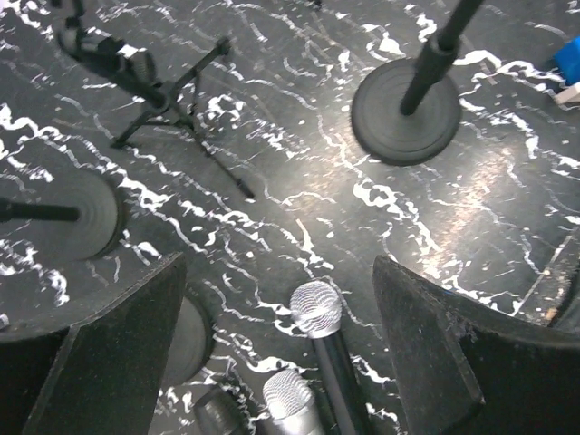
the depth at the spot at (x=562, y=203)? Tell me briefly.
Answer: 34.7 cm or so.
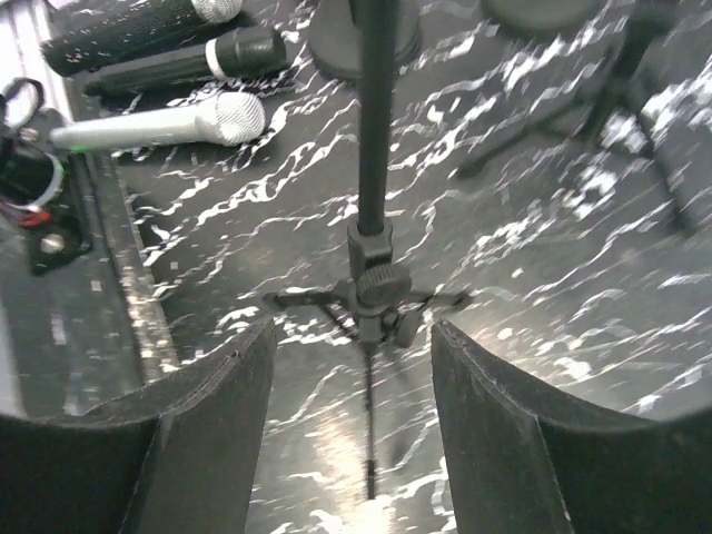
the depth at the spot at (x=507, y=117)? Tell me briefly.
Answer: 38.2 cm or so.
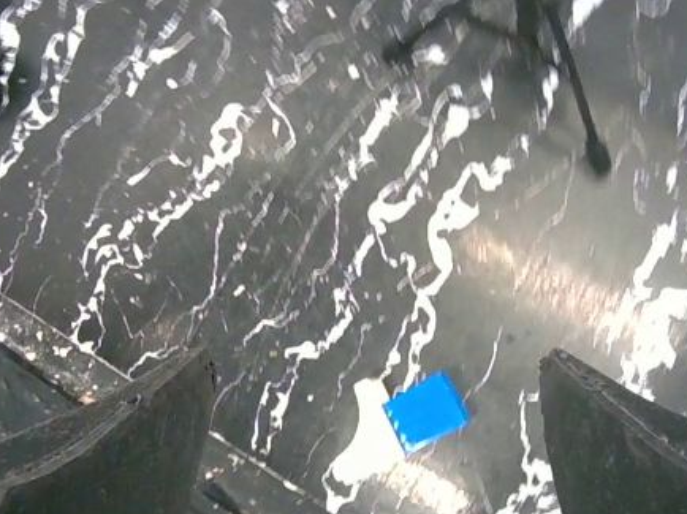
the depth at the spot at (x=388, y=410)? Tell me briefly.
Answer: 34.7 cm or so.
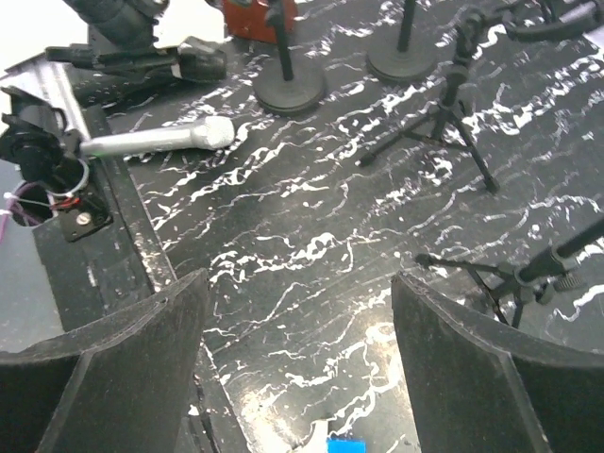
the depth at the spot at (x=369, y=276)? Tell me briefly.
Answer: 45.2 cm or so.
